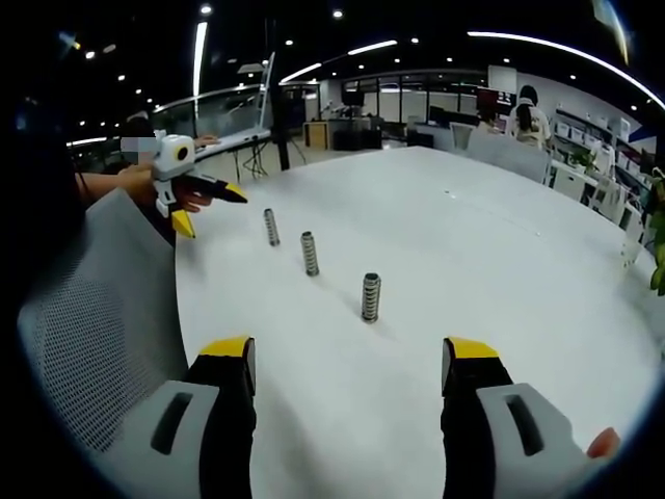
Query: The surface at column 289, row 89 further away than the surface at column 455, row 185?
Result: yes
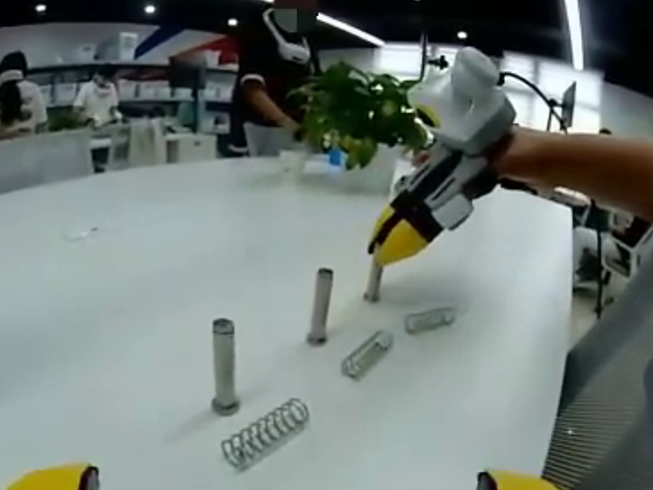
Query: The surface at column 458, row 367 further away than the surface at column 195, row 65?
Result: no
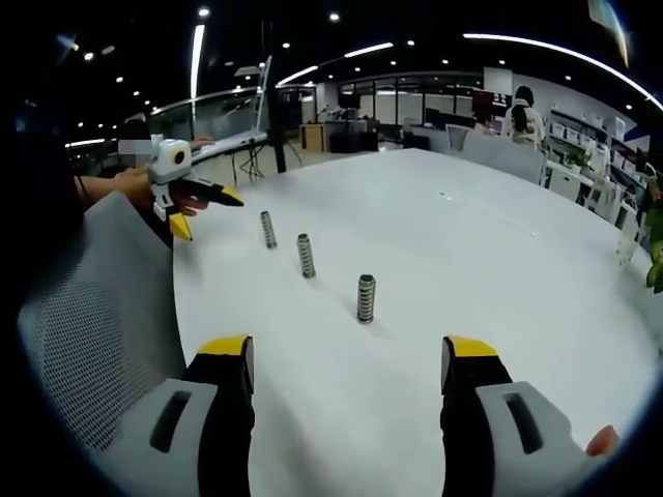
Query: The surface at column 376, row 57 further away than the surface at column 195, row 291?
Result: yes
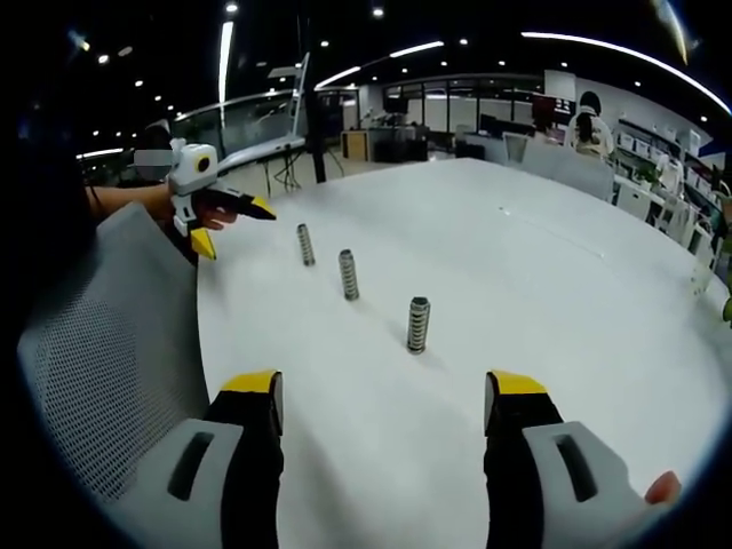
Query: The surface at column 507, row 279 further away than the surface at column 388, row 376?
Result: yes
